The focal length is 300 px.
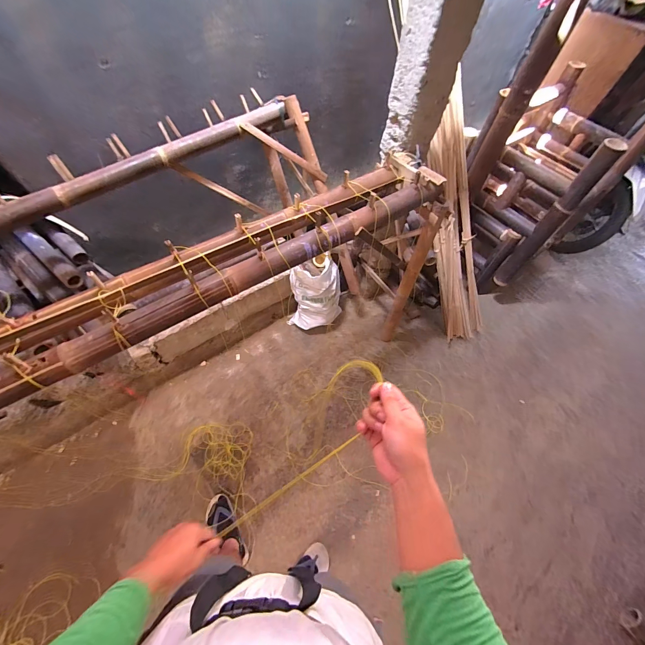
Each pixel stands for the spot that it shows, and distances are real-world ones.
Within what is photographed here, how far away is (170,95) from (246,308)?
90.6 cm

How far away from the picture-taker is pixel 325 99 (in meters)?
1.556

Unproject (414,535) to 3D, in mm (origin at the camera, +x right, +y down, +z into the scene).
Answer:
(109, 254, 361)

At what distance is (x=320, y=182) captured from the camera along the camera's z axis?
130.9cm

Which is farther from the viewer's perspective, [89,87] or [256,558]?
[256,558]

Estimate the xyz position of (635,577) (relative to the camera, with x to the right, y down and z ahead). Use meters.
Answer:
(1.267, 1.034, 1.224)

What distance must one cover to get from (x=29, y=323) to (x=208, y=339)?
2.819 feet

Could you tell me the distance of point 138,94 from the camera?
3.680 ft

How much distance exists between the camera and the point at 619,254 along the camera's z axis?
80.07 inches

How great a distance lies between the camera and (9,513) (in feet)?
3.922

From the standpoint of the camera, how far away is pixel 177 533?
544 mm

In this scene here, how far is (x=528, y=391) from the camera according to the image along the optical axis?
1.575 metres

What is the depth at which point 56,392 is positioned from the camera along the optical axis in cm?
122.9

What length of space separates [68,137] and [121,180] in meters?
0.273

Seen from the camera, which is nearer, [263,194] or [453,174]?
[453,174]

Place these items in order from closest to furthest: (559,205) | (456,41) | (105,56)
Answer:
1. (456,41)
2. (105,56)
3. (559,205)

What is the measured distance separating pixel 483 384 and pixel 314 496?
1036 mm

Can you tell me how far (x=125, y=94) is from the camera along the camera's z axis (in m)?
1.100

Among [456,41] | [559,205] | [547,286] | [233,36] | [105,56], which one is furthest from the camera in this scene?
[547,286]

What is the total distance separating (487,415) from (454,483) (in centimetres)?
36.7

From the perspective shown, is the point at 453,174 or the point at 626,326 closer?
the point at 453,174

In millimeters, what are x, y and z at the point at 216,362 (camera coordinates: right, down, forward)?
(-558, 212, 1595)

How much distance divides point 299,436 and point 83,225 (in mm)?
1326
